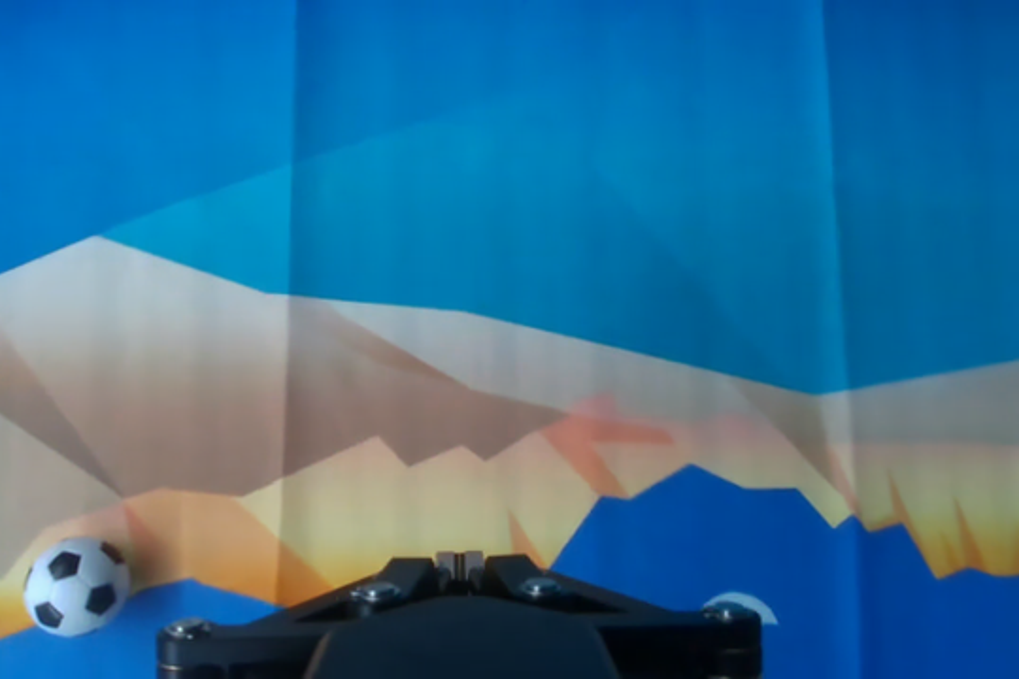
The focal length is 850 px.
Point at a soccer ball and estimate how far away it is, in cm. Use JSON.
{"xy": [78, 578], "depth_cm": 30.4}
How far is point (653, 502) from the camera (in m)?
0.344
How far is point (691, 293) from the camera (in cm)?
35.4
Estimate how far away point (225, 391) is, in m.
0.343
